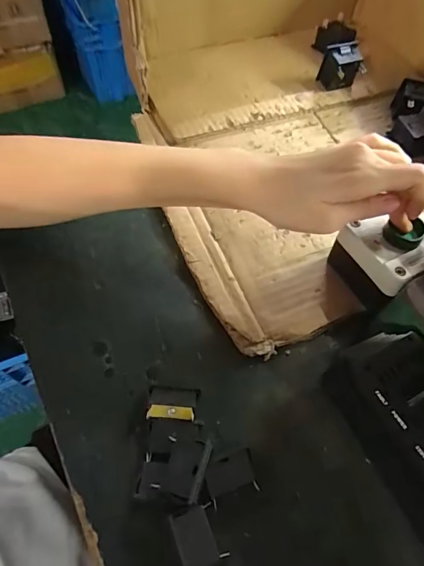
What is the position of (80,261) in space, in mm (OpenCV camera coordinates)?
(-104, -18, 339)

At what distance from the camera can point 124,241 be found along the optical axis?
0.35 meters

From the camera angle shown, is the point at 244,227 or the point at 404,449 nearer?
the point at 404,449

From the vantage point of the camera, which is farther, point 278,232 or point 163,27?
point 163,27

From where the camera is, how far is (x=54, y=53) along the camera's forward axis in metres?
1.34

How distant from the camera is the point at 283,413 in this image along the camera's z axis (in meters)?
0.29

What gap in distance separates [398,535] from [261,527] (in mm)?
90

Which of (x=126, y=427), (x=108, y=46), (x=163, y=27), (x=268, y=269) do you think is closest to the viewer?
(x=126, y=427)

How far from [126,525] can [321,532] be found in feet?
0.40

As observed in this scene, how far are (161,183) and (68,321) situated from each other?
126 mm

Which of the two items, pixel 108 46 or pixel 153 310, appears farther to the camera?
pixel 108 46

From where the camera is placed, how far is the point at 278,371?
12.17 inches

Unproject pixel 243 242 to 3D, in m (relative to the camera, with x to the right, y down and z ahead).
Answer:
(0.030, -0.036, 0.358)

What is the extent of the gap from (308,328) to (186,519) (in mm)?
159

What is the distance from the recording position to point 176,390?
0.930 feet

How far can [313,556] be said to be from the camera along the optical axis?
25.1cm

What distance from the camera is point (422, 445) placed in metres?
0.23

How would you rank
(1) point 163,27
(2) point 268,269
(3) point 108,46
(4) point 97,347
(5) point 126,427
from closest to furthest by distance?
(5) point 126,427 < (4) point 97,347 < (2) point 268,269 < (1) point 163,27 < (3) point 108,46

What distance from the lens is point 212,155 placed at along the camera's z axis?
0.943ft

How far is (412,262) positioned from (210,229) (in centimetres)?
16.8

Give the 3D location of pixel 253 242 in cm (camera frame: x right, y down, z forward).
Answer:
(3.9, -3.7, 35.9)

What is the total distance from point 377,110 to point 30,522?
534 millimetres

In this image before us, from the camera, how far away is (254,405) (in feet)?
0.97
